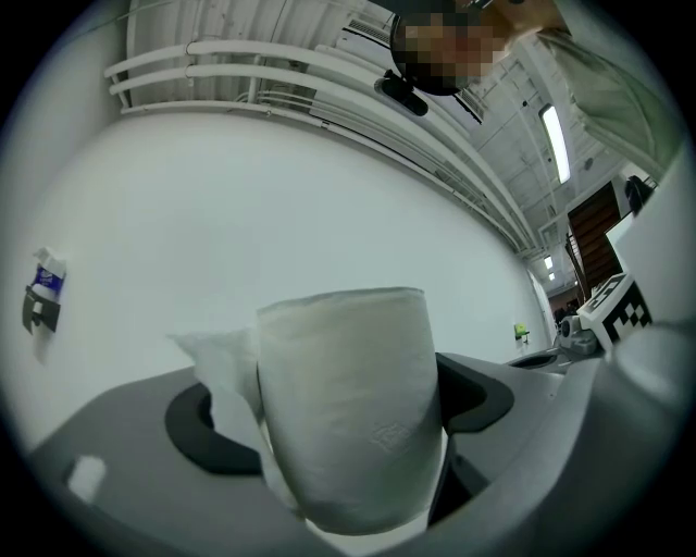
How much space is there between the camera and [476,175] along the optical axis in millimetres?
1269

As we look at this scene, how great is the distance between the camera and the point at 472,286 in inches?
38.97

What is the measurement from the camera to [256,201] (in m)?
0.54

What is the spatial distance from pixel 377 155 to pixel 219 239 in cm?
137.8

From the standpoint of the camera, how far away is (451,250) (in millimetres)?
1042

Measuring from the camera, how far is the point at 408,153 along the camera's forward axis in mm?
1202

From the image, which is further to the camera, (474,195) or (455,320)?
(474,195)

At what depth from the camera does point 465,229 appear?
1389 mm

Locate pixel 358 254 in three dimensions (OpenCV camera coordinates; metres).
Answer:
(0.039, -0.090, 0.648)

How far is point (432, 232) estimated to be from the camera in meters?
1.01

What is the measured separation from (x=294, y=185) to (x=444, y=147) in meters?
1.31

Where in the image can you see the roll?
(349, 381)

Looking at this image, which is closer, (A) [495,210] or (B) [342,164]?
(B) [342,164]

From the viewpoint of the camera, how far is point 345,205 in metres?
0.74

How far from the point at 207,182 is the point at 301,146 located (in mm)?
608

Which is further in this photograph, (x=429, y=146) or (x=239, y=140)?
(x=429, y=146)

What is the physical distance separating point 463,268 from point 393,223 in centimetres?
64.9

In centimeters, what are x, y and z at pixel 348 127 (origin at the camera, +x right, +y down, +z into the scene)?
(0.0, -113.4, 99.6)
